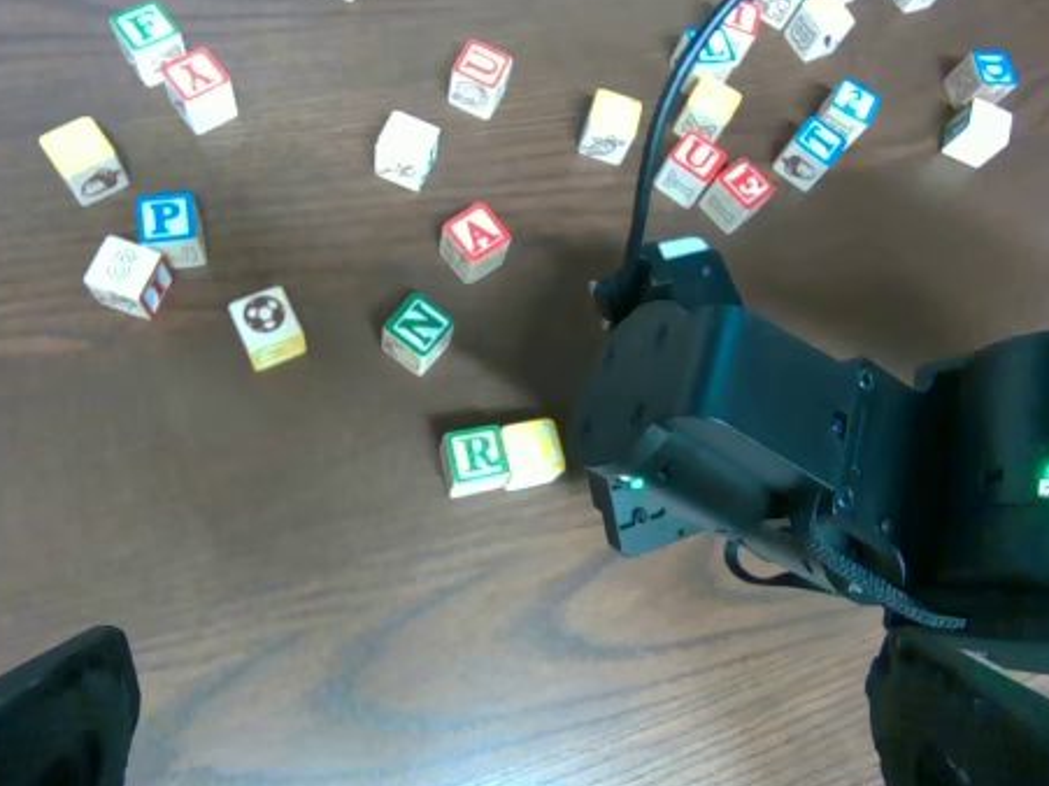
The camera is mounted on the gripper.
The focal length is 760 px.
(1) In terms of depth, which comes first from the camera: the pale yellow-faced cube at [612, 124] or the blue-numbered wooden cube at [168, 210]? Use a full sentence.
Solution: The pale yellow-faced cube at [612, 124] and the blue-numbered wooden cube at [168, 210] differ in depth, and the closer of them is the blue-numbered wooden cube.
